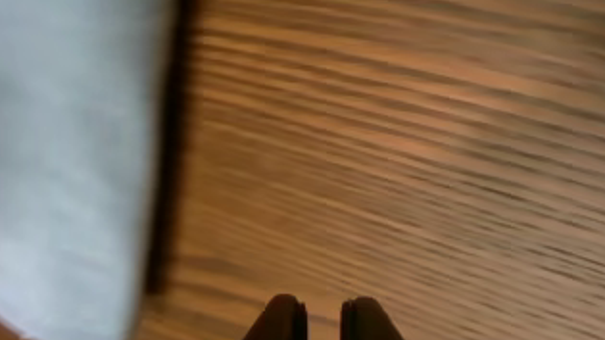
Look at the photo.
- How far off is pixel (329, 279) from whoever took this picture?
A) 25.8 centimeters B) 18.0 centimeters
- B
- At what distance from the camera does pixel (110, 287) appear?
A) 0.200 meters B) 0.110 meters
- A
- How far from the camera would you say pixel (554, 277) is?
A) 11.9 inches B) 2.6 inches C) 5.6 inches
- C
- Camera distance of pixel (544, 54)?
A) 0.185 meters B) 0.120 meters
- B
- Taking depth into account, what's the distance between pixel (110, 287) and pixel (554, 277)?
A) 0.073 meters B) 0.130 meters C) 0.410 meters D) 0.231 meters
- B
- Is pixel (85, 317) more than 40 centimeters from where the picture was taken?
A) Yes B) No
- B
